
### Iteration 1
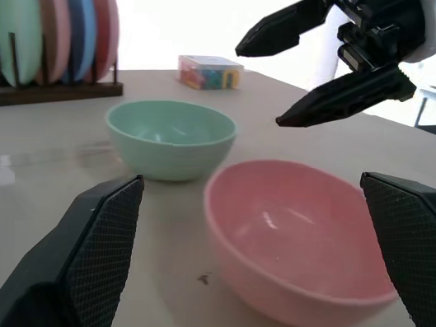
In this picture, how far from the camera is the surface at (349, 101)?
8.1 inches or so.

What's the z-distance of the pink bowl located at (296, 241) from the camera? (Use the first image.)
Looks like 10.1 inches.


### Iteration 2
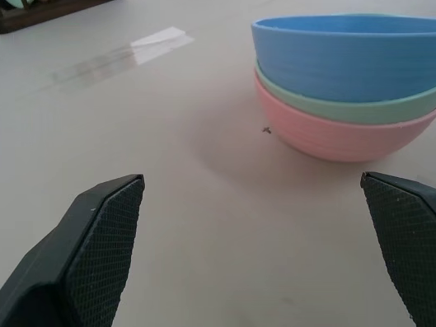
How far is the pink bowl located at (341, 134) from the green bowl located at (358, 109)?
It's about 0.8 inches.

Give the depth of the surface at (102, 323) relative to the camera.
I'd estimate 2.7 inches.

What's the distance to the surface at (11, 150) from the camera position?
Roughly 10.1 inches.

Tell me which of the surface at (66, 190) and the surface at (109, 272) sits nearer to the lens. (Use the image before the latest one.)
The nearer one is the surface at (109, 272).

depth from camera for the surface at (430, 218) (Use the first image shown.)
Approximately 2.8 inches.

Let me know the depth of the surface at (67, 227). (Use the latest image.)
I'd estimate 2.6 inches.

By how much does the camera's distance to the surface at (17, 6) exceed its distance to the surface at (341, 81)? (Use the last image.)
About 11.7 inches.

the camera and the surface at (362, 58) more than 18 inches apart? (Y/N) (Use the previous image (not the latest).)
N

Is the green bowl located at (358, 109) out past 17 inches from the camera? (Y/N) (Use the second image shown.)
N

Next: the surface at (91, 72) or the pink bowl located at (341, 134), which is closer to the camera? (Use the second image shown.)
The pink bowl located at (341, 134), I think.

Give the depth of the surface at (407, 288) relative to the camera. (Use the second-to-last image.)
Estimated at 3.1 inches.

